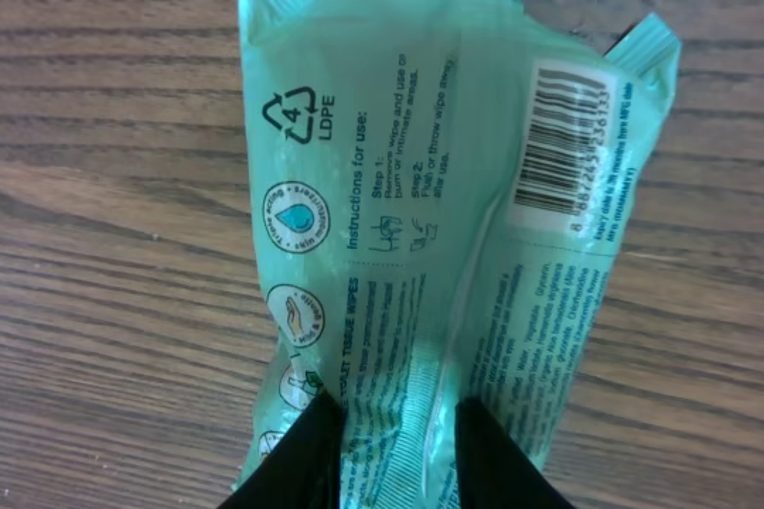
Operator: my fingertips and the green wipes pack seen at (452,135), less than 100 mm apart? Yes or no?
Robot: Yes.
